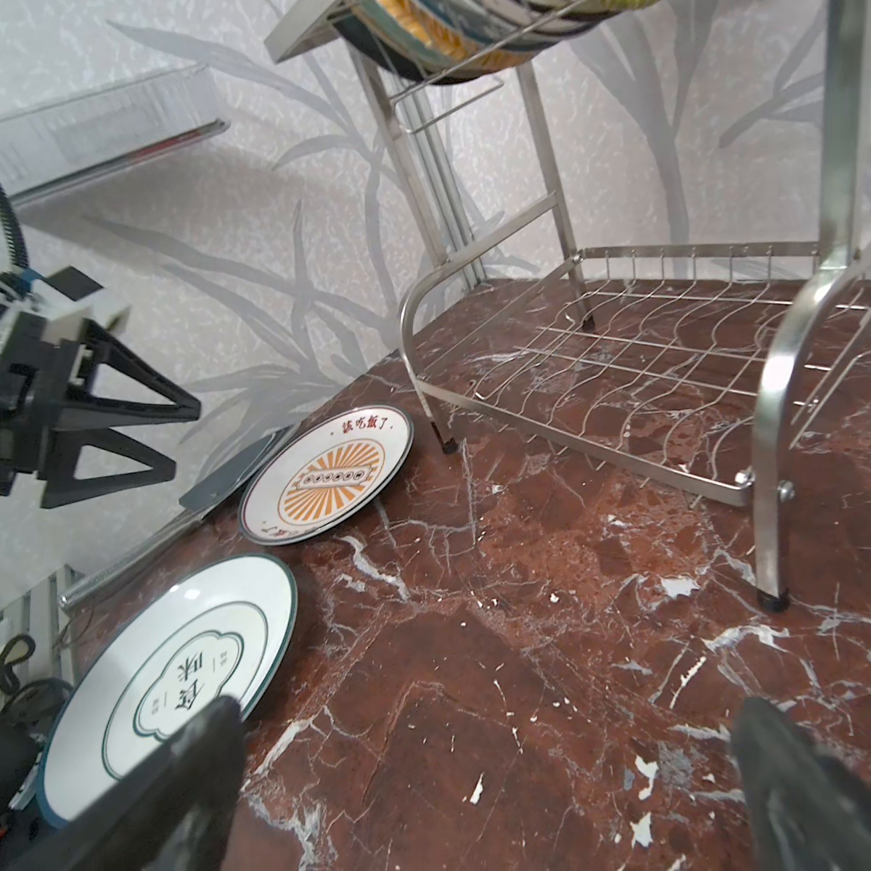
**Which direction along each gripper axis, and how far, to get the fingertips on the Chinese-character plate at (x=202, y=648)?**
22.7 centimetres to the left / 23.9 centimetres down / 23.0 centimetres forward

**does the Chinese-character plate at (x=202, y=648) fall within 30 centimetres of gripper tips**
no

